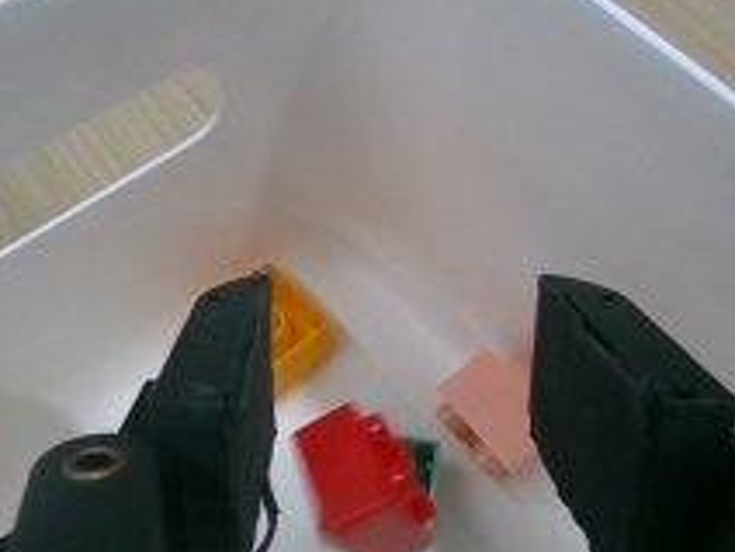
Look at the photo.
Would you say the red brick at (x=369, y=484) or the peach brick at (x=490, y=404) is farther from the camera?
The peach brick.

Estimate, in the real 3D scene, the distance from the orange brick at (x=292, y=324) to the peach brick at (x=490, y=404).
Approximately 0.067 meters.

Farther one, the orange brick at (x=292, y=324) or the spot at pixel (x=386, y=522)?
The orange brick at (x=292, y=324).

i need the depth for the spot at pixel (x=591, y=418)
Approximately 0.083 meters.

